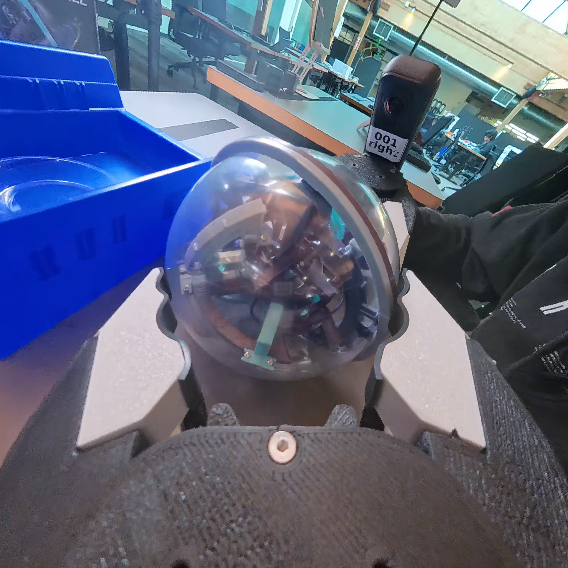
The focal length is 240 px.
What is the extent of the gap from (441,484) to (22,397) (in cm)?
21.1

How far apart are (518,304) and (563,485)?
0.31 meters

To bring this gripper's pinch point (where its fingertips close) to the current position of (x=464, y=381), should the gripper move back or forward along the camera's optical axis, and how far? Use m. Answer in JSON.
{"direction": "back", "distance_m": 0.085}

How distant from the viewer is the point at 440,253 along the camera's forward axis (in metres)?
0.39

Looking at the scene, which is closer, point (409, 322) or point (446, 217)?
point (409, 322)

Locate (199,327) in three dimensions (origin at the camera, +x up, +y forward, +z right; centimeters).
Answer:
(-2.5, 13.8, -4.9)

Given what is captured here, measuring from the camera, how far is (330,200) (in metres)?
0.10

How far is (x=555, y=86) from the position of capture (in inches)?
181.00

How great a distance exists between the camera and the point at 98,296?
0.19 m

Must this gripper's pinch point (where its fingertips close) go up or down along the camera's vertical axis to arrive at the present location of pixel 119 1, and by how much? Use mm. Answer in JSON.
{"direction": "up", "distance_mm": 1617}

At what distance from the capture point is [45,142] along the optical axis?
0.27 metres

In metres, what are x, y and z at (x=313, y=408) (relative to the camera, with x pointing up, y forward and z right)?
(-0.106, 0.202, 0.025)

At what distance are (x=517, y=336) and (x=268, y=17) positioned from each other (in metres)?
6.09

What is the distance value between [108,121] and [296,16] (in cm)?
649.3

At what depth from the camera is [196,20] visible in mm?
3046

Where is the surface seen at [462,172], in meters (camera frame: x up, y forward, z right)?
(2.302, 4.926, 3.696)

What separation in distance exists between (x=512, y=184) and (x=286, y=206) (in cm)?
120.0

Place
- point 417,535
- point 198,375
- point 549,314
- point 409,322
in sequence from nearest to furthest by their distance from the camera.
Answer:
point 417,535 → point 409,322 → point 198,375 → point 549,314

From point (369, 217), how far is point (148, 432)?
0.11 meters

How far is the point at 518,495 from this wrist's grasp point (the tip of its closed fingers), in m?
0.13

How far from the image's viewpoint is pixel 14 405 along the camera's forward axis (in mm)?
139

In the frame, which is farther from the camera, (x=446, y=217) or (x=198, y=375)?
(x=446, y=217)

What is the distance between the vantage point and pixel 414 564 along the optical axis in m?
0.04

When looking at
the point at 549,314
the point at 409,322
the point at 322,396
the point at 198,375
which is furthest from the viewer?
the point at 549,314

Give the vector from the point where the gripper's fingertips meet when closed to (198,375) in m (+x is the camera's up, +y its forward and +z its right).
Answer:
(-0.086, 0.034, -0.067)

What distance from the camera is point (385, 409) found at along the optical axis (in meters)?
0.07
